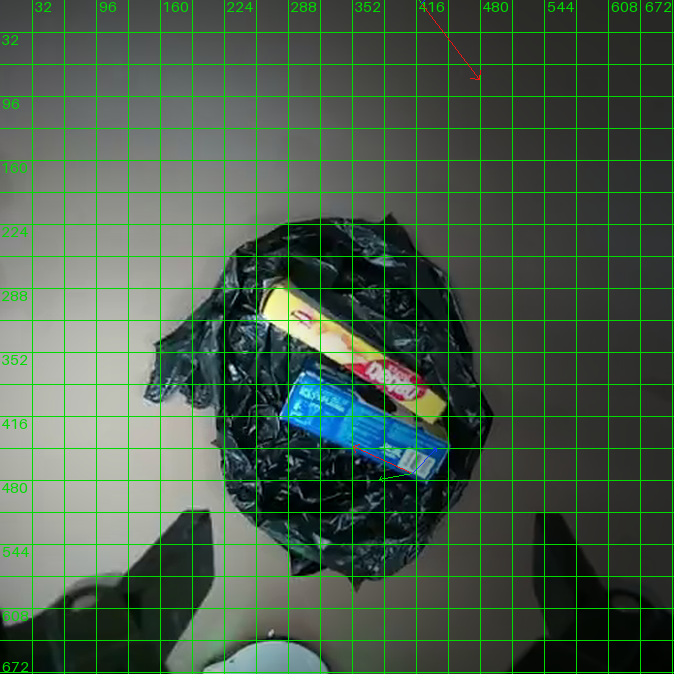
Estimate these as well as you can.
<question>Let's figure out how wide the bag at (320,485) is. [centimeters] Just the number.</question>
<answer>33.1</answer>
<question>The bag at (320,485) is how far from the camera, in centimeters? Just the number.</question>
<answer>63.7</answer>
